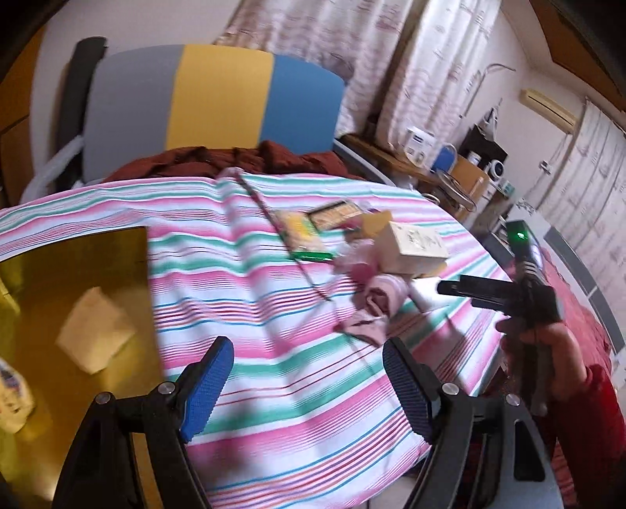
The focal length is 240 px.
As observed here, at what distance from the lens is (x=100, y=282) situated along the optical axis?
197 mm

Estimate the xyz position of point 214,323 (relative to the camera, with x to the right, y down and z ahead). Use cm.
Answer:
(-8.8, 4.7, 21.4)

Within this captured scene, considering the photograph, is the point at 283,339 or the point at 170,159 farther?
the point at 170,159

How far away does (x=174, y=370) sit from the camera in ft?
0.56

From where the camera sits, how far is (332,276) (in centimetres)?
31.5

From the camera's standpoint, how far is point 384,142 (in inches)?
44.05

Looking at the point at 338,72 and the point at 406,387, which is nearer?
the point at 406,387

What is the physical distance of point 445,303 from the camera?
0.36 metres

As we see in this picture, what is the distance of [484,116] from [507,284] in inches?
79.89

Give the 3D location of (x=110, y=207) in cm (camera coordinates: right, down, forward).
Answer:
(-30.9, -10.3, 27.2)

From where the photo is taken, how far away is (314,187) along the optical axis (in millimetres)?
507

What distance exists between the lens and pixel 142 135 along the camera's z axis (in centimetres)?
61.9

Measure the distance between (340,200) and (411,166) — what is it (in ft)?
3.18

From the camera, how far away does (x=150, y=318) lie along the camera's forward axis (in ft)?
0.64

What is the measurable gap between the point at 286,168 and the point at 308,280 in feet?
1.60

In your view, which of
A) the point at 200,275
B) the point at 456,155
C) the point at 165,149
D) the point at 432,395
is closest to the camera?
the point at 432,395

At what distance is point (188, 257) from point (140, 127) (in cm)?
77.1

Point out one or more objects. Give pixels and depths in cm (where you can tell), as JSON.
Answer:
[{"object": "striped tablecloth", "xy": [250, 282], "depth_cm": 27.7}, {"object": "pink cloth", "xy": [380, 298], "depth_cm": 28.2}, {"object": "yellow snack pack", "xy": [305, 235], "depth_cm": 33.3}, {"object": "dark red cloth", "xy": [235, 161], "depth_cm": 74.9}, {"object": "gold tin", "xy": [51, 282]}, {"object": "yellow packet", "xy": [12, 392]}]
